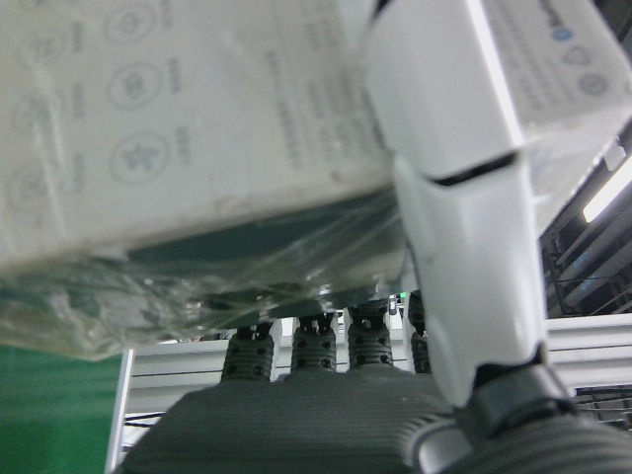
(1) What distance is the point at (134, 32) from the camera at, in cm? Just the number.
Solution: 10.5
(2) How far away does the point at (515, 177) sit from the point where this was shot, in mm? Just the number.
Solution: 72
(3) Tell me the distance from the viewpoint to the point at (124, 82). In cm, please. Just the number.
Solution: 10.7
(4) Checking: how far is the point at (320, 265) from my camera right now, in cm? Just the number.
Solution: 13.5
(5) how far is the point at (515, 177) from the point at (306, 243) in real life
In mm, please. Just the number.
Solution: 60
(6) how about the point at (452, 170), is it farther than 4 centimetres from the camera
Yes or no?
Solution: Yes.
